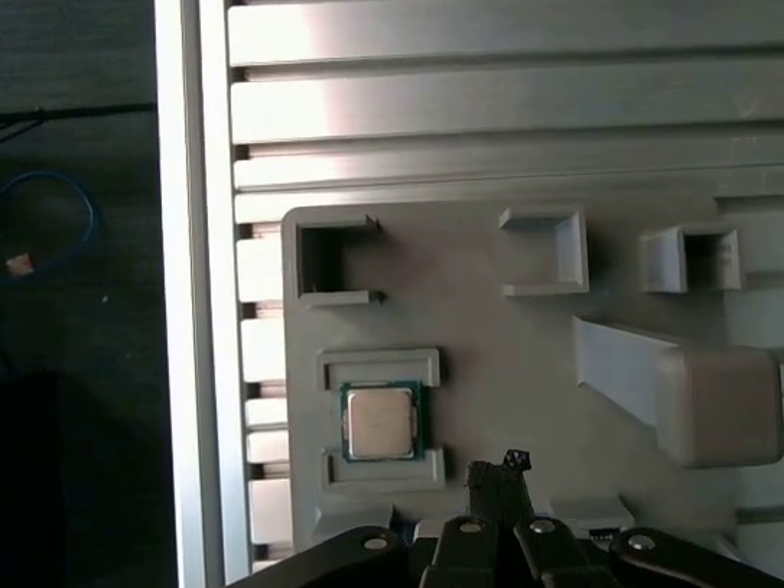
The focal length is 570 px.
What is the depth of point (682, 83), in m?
0.295
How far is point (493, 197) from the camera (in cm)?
29.1
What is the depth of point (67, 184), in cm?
113.5
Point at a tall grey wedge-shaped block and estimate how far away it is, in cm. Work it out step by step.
Pixel: (711, 403)
Opposite edges: (667, 452), (685, 345)
Size in pixels = sqrt((685 - 667)**2 + (452 - 345)**2) = 109 px
Actual size ~ 2.8 cm
Depth = focal length * actual size / size in pixels = 570 * 2.8 / 109 = 14.6 cm
